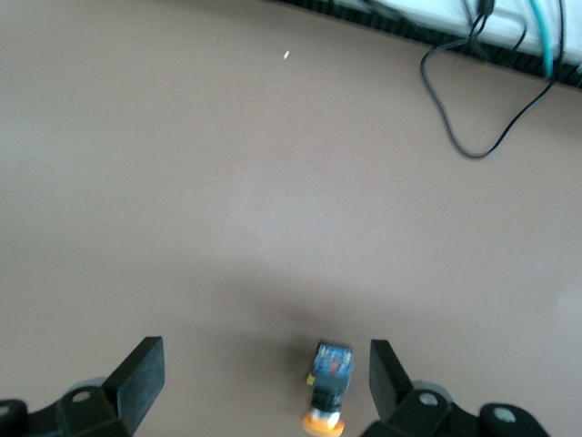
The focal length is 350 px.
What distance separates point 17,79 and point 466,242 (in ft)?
1.742

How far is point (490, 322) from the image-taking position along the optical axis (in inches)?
14.07

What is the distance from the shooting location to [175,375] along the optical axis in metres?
0.362

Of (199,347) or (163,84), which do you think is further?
(163,84)

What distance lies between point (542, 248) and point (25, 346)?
0.553 metres

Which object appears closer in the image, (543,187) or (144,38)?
(543,187)

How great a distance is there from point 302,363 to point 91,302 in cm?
23.2

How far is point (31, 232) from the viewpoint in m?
0.381

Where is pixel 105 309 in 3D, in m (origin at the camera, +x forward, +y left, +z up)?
(0.371, 0.200, -0.095)

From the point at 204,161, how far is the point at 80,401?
0.306 meters

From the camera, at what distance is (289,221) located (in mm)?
374

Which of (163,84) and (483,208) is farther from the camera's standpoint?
(163,84)

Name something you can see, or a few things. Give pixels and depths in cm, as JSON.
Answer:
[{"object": "button", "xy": [328, 383], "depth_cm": 32.9}]

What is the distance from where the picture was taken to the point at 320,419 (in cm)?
32.6

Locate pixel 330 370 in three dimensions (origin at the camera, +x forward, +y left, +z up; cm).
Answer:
(32.9, -3.5, -14.1)

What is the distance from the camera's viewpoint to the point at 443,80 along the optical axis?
0.384m

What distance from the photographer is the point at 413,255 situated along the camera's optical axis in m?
0.367

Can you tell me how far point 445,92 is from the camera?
0.383 meters
